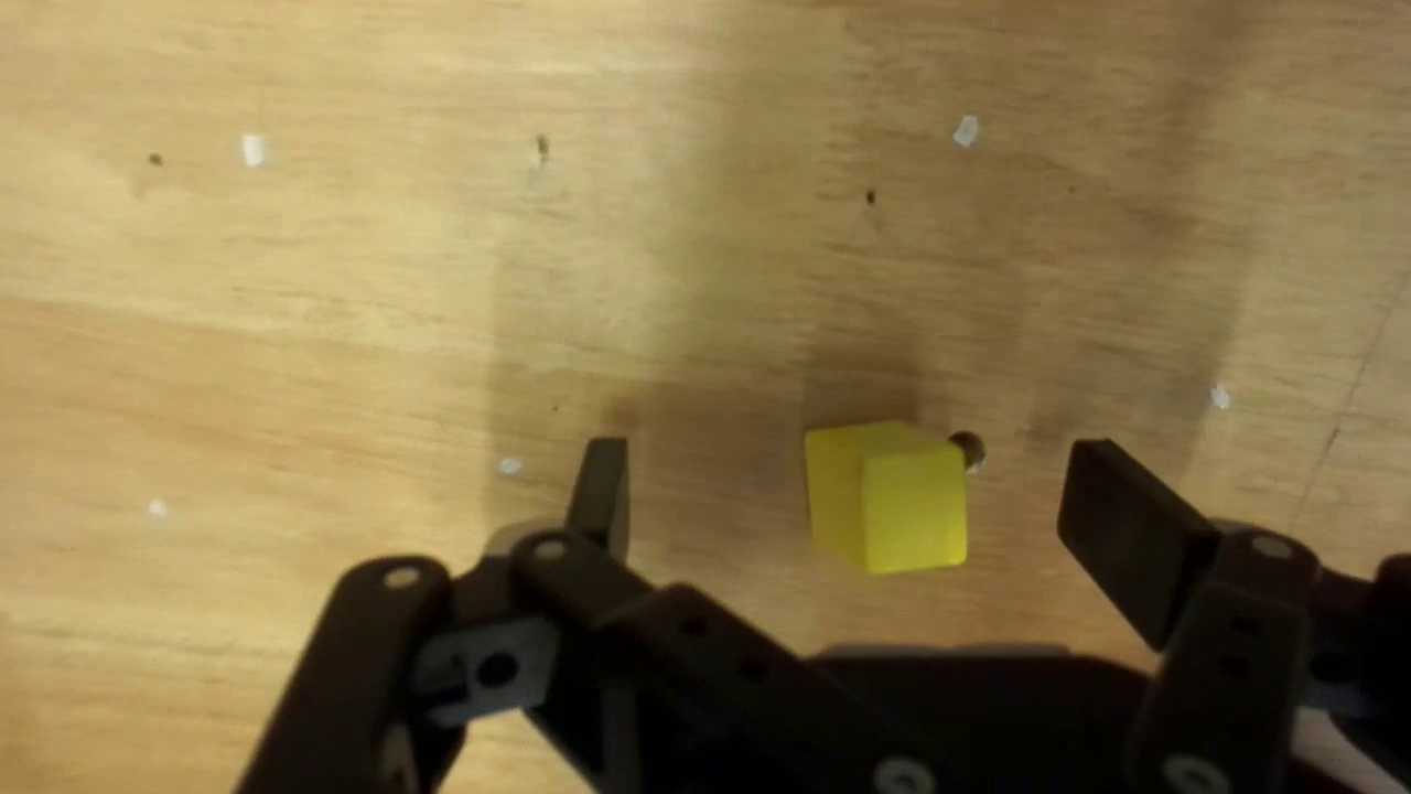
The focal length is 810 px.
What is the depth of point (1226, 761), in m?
0.069
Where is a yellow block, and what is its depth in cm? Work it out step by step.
Location: (891, 504)
Endpoints: (809, 503), (964, 490)
Span in the image = √((964 - 809)² + (503 - 490)²) = 156 px
True span ≈ 3.4 cm
Depth = focal length × true span / span in the image = 810 × 3.4 / 156 = 17.7 cm
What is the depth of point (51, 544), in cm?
19.4
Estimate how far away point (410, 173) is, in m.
0.162
